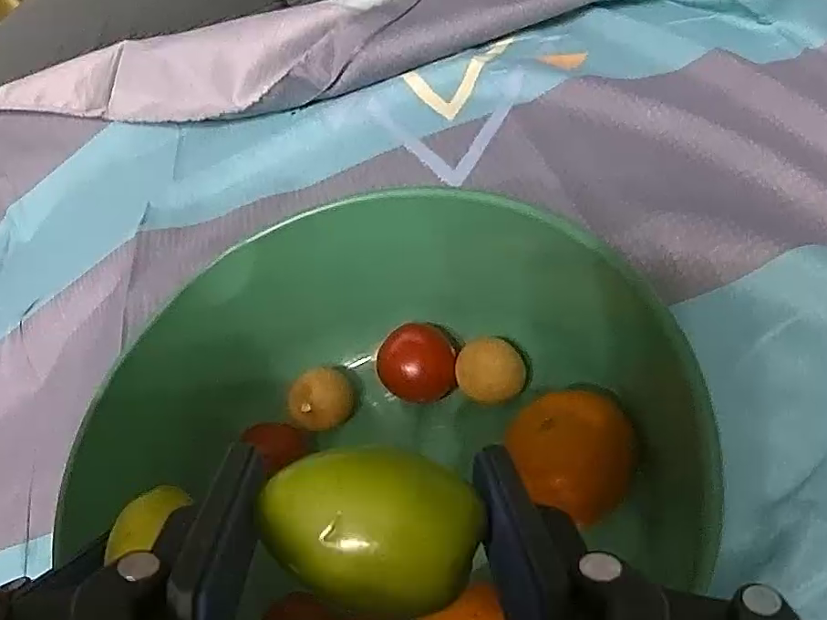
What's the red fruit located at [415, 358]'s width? 31 millimetres.
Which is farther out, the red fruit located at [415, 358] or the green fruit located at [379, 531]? The red fruit.
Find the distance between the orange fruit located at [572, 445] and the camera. 156 millimetres.
